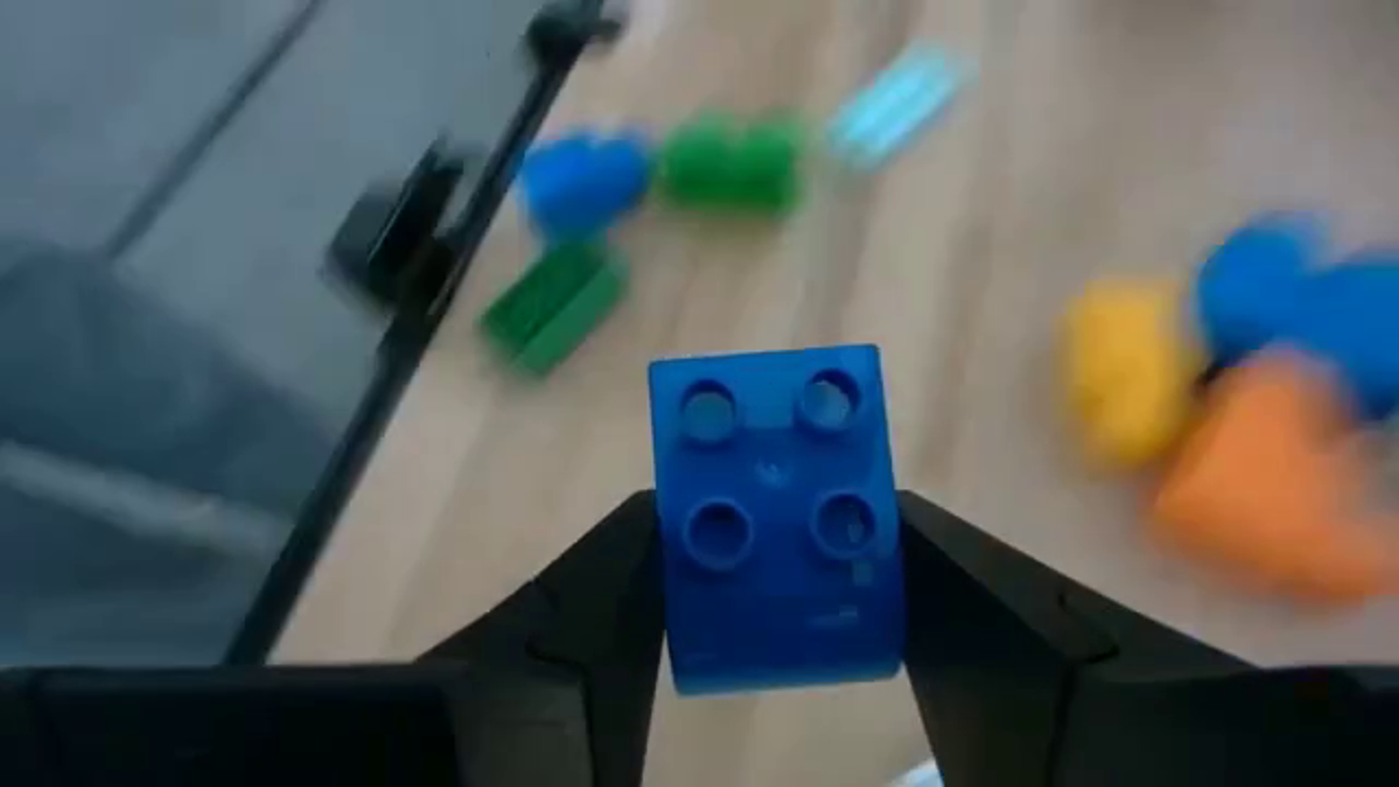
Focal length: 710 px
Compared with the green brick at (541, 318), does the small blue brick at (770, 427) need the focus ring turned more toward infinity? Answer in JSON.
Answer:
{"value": "no"}
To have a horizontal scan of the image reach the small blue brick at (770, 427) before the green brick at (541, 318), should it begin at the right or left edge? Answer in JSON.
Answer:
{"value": "right"}
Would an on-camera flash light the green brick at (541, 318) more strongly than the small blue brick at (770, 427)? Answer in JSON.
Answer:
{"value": "no"}
